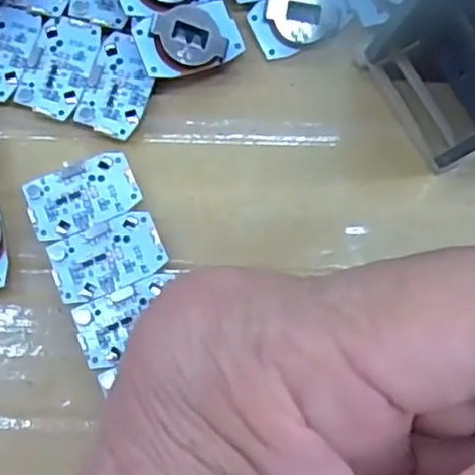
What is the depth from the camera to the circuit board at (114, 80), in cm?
18.1
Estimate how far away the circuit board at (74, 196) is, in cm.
17.3
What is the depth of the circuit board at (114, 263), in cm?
17.0
